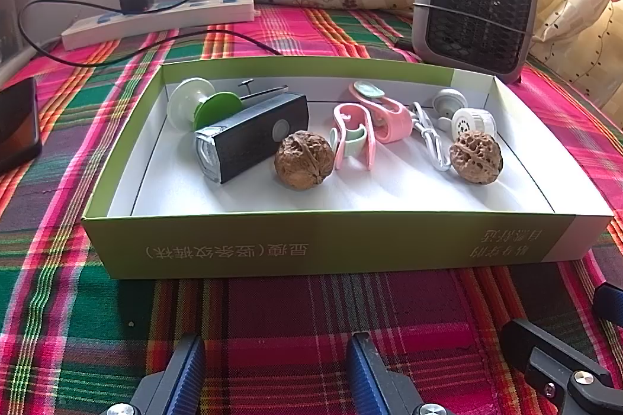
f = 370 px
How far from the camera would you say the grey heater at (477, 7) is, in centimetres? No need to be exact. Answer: ~24 cm
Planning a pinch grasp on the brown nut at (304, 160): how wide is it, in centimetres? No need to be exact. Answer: ~3 cm
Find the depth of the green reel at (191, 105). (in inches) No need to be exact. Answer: ~8 in
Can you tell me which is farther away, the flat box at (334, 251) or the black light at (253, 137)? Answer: the black light
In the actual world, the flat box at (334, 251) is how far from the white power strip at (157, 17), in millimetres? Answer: ~405 mm
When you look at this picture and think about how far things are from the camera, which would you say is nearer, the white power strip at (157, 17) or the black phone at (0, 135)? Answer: the black phone
